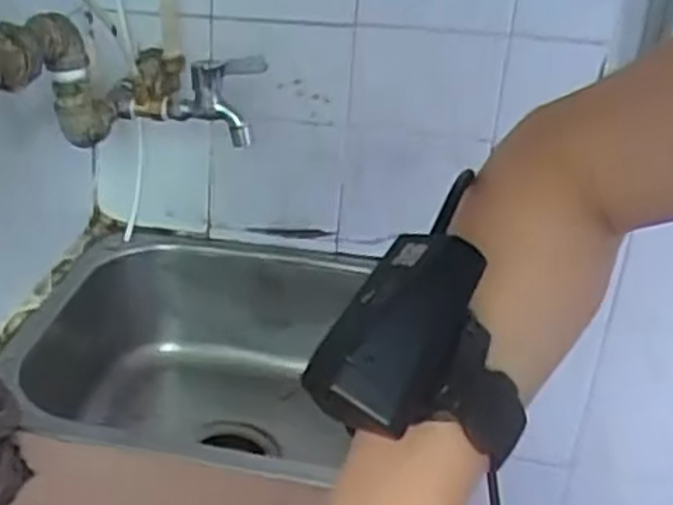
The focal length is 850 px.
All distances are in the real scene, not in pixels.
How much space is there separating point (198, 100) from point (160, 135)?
119mm

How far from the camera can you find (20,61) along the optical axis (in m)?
0.565

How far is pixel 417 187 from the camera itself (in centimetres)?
95.0

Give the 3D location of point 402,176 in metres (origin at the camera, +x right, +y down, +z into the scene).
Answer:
(0.070, -0.083, 0.938)

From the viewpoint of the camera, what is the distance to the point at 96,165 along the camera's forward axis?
872mm

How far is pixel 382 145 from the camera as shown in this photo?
917 mm

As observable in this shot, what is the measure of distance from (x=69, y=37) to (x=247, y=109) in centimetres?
24.7

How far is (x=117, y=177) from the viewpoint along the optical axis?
2.916 ft

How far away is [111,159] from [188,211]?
11.8cm

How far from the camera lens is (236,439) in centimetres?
89.7

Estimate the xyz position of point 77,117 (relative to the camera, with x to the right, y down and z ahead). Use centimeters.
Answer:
(-21.4, -11.2, 67.7)

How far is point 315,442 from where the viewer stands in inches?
35.97

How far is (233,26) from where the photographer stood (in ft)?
2.759

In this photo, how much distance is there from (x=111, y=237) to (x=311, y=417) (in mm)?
295

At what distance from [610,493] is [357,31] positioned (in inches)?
24.29

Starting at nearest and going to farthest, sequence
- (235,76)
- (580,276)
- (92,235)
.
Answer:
(580,276), (235,76), (92,235)

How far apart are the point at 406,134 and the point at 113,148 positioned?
312 mm

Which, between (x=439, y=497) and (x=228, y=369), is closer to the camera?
(x=439, y=497)

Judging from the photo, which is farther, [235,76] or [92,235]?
[92,235]

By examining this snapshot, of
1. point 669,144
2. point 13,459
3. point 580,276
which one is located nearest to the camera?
point 669,144

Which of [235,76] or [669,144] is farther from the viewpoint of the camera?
[235,76]

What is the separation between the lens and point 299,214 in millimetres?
933

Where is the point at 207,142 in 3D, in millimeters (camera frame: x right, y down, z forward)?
(-135, -114, 871)
